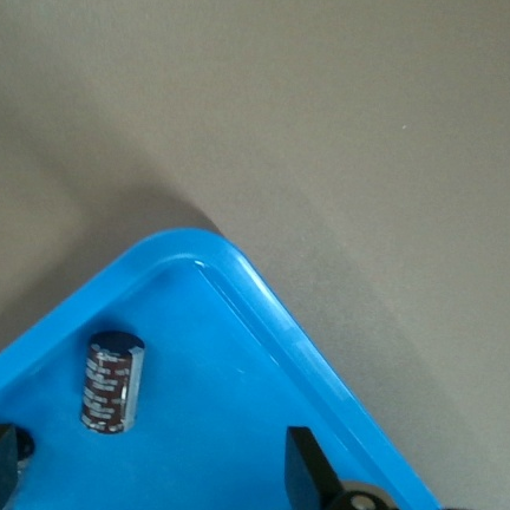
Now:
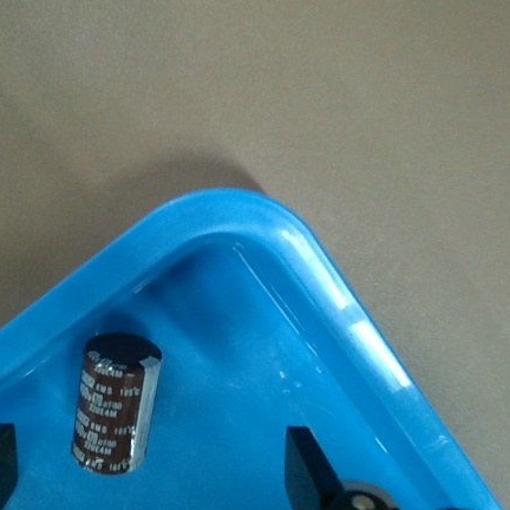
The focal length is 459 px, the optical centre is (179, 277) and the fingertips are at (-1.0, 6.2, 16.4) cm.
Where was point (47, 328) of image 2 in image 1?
[56, 334]
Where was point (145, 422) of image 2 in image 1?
[135, 394]
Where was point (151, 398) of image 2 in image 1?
[138, 377]
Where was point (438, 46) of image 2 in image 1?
[331, 125]
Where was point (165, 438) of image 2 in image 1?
[151, 407]
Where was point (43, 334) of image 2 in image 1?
[53, 338]
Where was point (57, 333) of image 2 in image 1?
[64, 336]
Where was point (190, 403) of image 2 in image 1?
[168, 381]
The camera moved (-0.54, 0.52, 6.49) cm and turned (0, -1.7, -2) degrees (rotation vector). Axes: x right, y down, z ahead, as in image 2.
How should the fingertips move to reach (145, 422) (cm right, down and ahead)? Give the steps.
In image 1: (135, 394)
Lens distortion: small
Without the rotation = (135, 394) rotated by (0, 1.7, 2) degrees = (145, 392)
Shift in y = 392 - 422 = -30 px
Pixels from centre = 392 - 277 = 115 px
Depth = (focal length * move down - pixels from centre * move ahead) / shift = (459 * 0.52 - 115 * 6.49) / (-30) = (238.68 - 746.35) / (-30) = -507.67 / (-30) = 16.9 cm
Right of the camera = (x - centre x) * depth / focal length = (145 - 179) * 16.9 / 459 = -1.3 cm
Down from the camera = (y - centre y) * depth / focal length = (422 - 277) * 16.9 / 459 = 5.3 cm
Offset = (right, down, depth) - fingertips = (-1.3, 5.3, 16.9) - (-1.0, 6.2, 16.4) = (-0.3, -0.9, 0.5) cm
Between the fingers? maybe
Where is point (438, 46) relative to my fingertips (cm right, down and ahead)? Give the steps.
In image 1: (331, 125)
Lens distortion: small
Without the rotation = (331, 125) rotated by (0, 1.7, 2) degrees = (352, 129)
Shift in x = 352 - 438 = -86 px
Pixels from centre = 352 - 179 = 173 px
Depth = (focal length * move right - pixels from centre * move ahead) / shift = (459 * (-0.54) - 173 * 6.49) / (-86) = (-247.86 - 1122.77) / (-86) = -1370.63 / (-86) = 15.9 cm
Right of the camera ~ 9.1 cm
Down from the camera ~ -8.1 cm
Offset = (right, down, depth) - fingertips = (9.1, -8.1, 15.9) - (-1.0, 6.2, 16.4) = (10.1, -14.3, -0.5) cm
Between the fingers? no
